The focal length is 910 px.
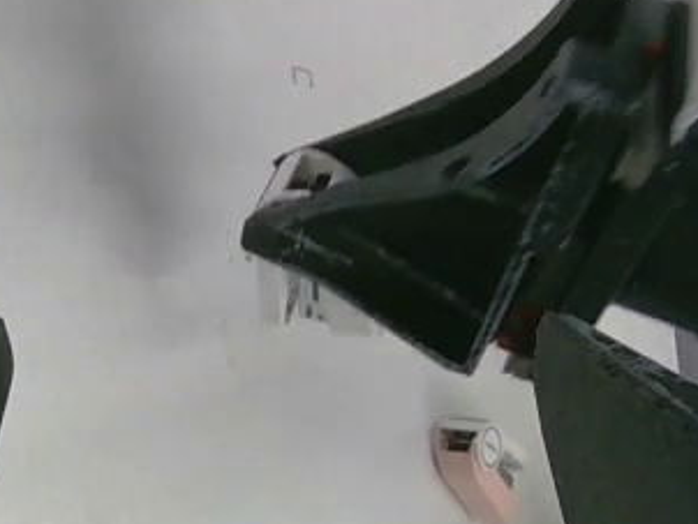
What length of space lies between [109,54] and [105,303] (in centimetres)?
9.2

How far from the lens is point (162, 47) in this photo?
34.7cm

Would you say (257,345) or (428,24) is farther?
(428,24)

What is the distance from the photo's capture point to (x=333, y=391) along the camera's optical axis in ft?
1.385

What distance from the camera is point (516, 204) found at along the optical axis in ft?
0.754

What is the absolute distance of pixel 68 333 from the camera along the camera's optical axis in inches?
12.02

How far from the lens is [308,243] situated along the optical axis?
0.270 meters

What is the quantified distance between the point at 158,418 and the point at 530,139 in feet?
0.612

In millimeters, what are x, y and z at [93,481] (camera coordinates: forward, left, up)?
(311, 89, -76)

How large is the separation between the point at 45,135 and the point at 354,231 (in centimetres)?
11.8

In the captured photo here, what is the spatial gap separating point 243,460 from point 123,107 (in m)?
0.151

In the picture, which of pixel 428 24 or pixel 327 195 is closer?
pixel 327 195

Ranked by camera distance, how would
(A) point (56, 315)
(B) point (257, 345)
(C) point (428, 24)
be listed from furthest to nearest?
1. (C) point (428, 24)
2. (B) point (257, 345)
3. (A) point (56, 315)

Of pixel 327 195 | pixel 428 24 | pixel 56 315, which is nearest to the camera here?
pixel 327 195

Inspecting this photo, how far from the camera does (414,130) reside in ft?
0.886

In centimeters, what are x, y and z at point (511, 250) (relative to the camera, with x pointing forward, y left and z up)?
(23.9, -4.1, 0.3)

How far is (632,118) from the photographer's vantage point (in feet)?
0.666

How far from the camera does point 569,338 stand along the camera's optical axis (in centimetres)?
13.4

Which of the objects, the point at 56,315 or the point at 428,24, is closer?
the point at 56,315

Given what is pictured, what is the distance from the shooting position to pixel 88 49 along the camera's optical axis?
1.043ft

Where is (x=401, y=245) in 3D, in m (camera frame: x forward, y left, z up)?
(0.255, -0.014, 0.005)

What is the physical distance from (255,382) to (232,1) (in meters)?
0.162

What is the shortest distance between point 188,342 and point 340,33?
7.10 inches
